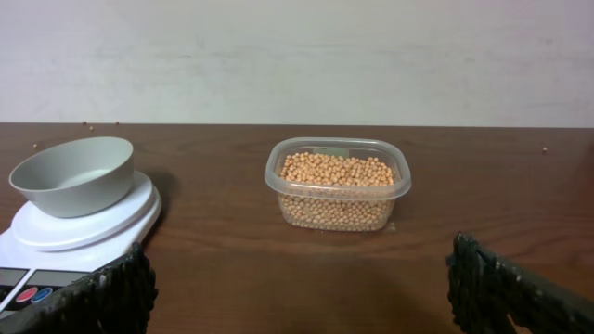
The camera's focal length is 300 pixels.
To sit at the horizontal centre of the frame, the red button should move right.
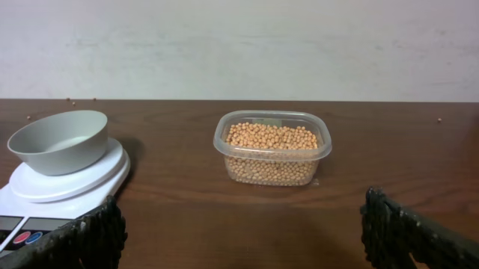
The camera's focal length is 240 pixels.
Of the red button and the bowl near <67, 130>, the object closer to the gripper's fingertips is the red button.
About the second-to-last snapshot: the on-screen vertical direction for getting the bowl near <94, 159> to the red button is down
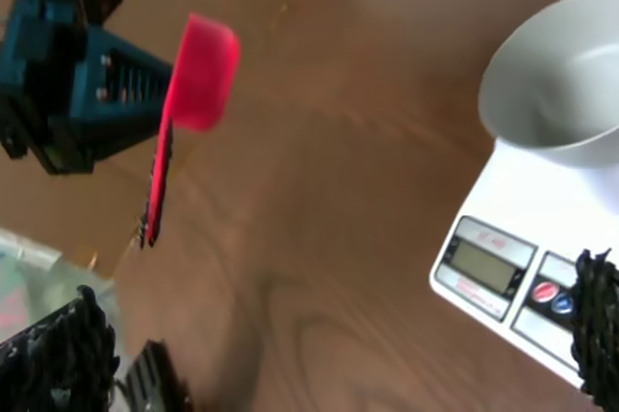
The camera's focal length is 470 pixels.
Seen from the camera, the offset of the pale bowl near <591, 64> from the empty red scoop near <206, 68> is 10 inches right, 1 inch up and 4 inches forward.
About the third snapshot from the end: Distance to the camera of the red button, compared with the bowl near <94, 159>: closer.
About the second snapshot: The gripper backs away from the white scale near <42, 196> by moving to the right.
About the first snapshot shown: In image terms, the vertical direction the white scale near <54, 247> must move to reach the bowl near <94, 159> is up.
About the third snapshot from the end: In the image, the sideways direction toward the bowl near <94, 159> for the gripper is left.
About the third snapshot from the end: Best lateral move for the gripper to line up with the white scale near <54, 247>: left.
